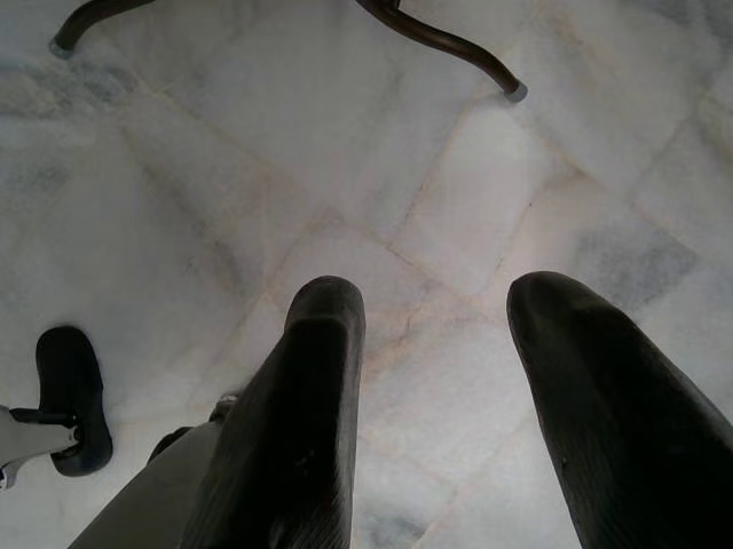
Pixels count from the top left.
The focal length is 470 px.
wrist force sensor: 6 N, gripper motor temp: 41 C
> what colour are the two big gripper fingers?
The gripper fingers are black.
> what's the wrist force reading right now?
6 N
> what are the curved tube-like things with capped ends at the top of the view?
They look like the legs of a piece of furniture.
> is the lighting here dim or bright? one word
Dim
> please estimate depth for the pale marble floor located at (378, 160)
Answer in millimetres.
644mm
